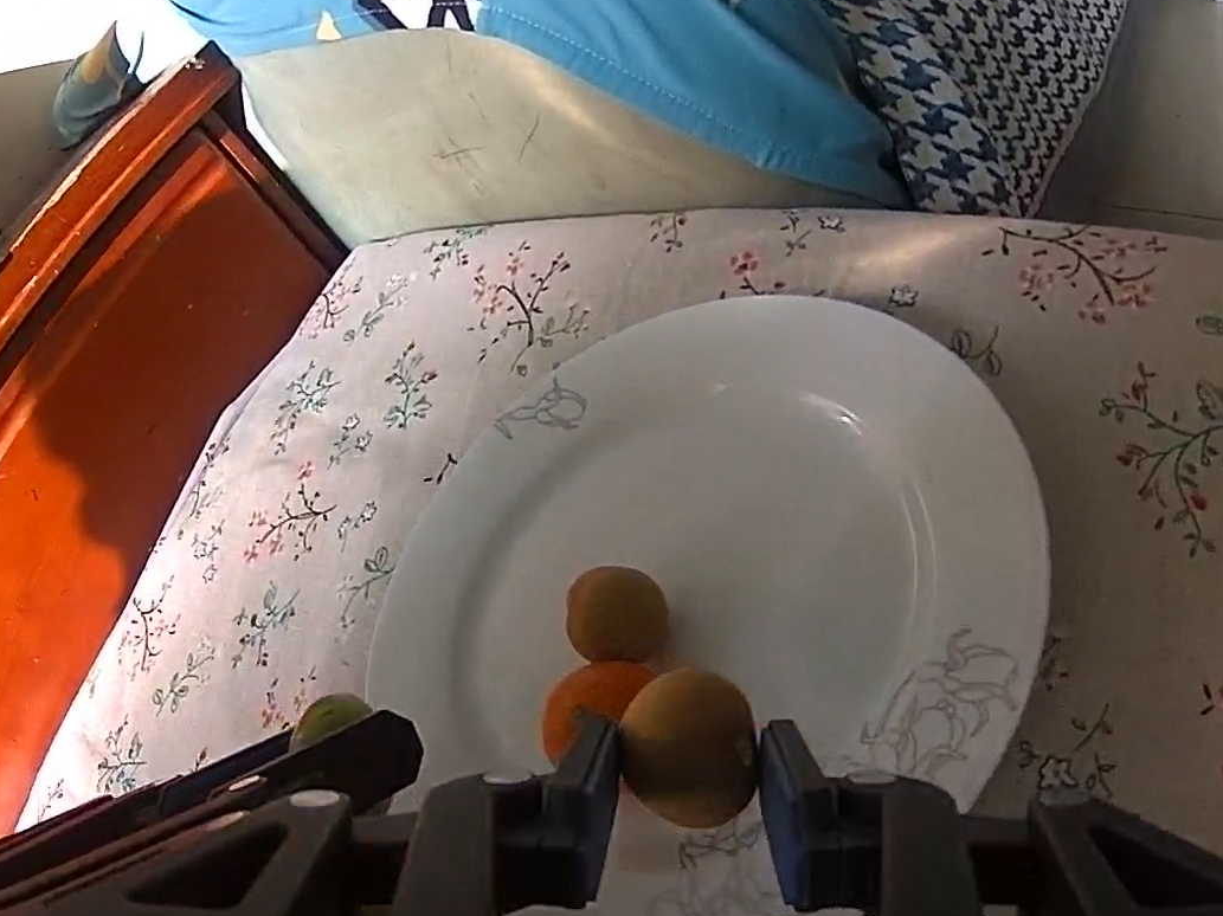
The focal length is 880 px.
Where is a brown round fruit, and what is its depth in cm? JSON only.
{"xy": [612, 610], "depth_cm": 22.5}
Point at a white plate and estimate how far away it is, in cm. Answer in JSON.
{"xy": [829, 502], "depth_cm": 23.8}
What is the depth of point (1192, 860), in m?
0.070
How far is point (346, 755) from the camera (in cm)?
17.2
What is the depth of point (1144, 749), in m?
0.173
